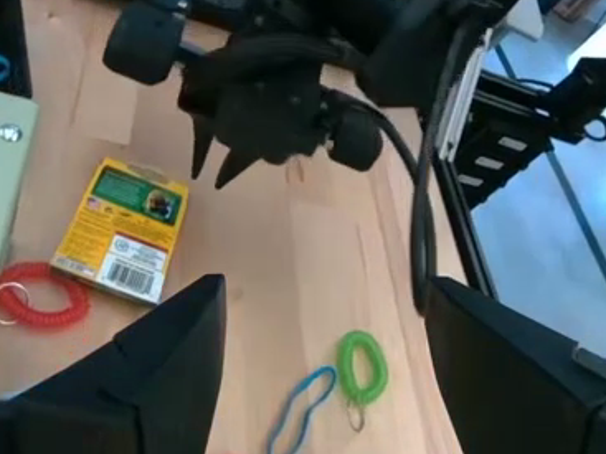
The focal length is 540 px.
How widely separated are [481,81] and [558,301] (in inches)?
55.60

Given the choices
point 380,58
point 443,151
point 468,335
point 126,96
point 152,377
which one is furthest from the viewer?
point 443,151

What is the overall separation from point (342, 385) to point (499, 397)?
327 millimetres

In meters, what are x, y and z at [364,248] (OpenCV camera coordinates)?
(0.053, 0.019, 0.479)

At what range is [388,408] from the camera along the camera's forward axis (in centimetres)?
40.4

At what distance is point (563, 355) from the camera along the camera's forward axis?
74 mm

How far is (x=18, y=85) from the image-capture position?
351 millimetres

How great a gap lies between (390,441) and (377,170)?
26.1 cm

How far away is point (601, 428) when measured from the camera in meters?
0.060

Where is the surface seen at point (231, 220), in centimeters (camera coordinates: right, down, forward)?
(-5.8, -0.6, 42.8)

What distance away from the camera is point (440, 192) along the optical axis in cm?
58.3

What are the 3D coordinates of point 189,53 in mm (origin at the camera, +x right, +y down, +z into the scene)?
(-71, -107, 322)

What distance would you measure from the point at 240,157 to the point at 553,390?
0.322m

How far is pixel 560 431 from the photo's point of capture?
6.7 centimetres

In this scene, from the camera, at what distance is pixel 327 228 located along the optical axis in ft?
1.545

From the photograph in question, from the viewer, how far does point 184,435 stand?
7.6 cm

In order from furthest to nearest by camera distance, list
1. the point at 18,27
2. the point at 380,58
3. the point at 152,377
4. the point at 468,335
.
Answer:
the point at 18,27
the point at 380,58
the point at 468,335
the point at 152,377

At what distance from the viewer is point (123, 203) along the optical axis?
37.1cm

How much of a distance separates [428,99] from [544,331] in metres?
0.214

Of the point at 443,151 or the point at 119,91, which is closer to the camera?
the point at 119,91

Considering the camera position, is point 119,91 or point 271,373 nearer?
point 271,373

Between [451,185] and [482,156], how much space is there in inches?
7.40

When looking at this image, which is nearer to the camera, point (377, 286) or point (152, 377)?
point (152, 377)
